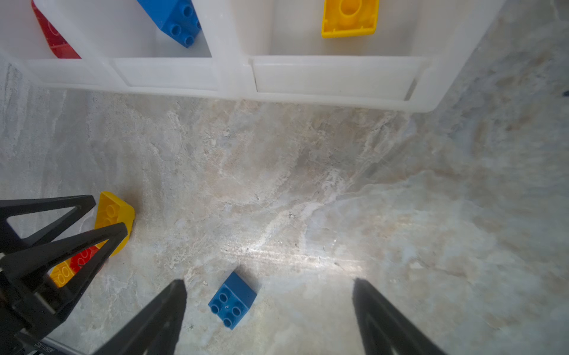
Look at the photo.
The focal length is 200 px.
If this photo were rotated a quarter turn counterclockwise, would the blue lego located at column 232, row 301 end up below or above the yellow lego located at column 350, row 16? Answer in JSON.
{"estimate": "below"}
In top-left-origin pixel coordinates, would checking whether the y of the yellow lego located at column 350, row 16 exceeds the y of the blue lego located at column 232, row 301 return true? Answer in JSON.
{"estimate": "no"}
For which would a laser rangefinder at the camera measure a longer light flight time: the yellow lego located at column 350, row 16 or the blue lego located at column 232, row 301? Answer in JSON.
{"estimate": "the blue lego"}
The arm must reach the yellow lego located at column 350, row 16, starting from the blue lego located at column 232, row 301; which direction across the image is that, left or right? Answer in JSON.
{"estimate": "right"}
